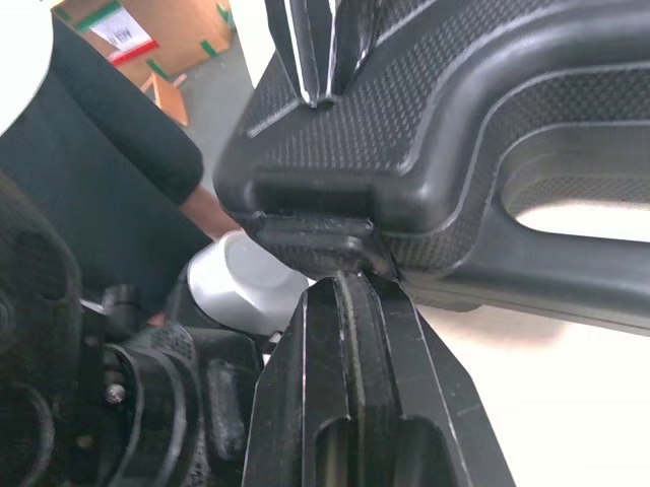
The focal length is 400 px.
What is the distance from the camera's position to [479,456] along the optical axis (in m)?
0.05

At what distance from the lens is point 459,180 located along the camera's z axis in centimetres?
7.1

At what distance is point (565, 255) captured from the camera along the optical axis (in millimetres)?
72

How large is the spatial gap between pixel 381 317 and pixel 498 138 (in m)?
0.04

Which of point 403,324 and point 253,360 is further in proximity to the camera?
point 253,360

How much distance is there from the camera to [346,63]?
0.08 meters

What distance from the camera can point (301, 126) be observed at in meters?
0.09

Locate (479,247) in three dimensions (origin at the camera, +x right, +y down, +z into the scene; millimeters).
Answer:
(30, 0, 78)

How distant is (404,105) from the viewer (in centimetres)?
7.4

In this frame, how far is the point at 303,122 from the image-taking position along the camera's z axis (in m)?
0.09

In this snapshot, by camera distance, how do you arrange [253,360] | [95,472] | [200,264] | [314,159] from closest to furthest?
[314,159] < [95,472] < [253,360] < [200,264]

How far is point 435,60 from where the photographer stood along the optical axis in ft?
0.24

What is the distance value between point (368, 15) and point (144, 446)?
17.7cm

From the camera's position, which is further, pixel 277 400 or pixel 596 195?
pixel 596 195

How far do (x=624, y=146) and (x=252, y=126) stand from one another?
0.08 metres

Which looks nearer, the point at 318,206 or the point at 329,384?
the point at 329,384

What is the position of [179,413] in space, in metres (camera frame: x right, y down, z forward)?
(-0.068, 0.078, 0.184)

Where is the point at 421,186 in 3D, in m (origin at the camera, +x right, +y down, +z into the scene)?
(0.017, -0.010, 0.069)

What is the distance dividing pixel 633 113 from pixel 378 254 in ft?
0.18

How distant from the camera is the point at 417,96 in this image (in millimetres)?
74

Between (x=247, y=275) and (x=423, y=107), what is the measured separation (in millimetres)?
244

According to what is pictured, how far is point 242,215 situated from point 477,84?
0.189 ft

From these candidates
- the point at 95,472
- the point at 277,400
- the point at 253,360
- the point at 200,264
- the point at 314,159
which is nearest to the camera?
the point at 277,400
